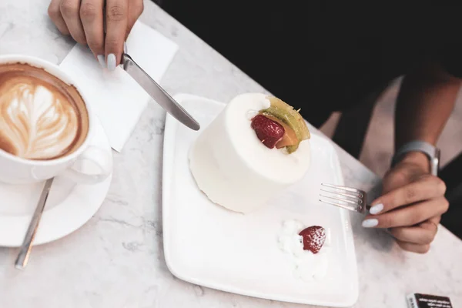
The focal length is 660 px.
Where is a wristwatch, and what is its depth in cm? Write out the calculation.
Location: (423, 149)
Endpoints: (399, 148), (439, 159)
Size in pixels = sqrt((439 - 399)^2 + (159 - 148)^2) = 41 px
True size ≈ 5.2 cm
Distance from the camera = focal length * true size / size in pixels = 660 * 5.2 / 41 = 83.7 cm
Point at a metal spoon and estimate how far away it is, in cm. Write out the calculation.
Location: (33, 227)
Endpoints: (18, 269), (51, 178)
Size in pixels = sqrt((51 - 18)^2 + (269 - 178)^2) = 97 px
True size ≈ 7.8 cm
Distance from the camera = focal length * true size / size in pixels = 660 * 7.8 / 97 = 53.1 cm
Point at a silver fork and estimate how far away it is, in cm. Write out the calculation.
Location: (344, 197)
Endpoints: (321, 190), (369, 206)
Size in pixels = sqrt((369 - 321)^2 + (206 - 190)^2) = 51 px
True size ≈ 5.5 cm
Distance from the camera = focal length * true size / size in pixels = 660 * 5.5 / 51 = 71.2 cm
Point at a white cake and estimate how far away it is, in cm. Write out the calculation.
Location: (242, 159)
Endpoints: (209, 125), (279, 192)
Size in pixels = sqrt((279 - 209)^2 + (192 - 125)^2) = 97 px
True size ≈ 9.4 cm
Distance from the camera = focal length * true size / size in pixels = 660 * 9.4 / 97 = 64.0 cm
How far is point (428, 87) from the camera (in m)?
0.88
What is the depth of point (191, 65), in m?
0.74
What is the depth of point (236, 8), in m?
0.85
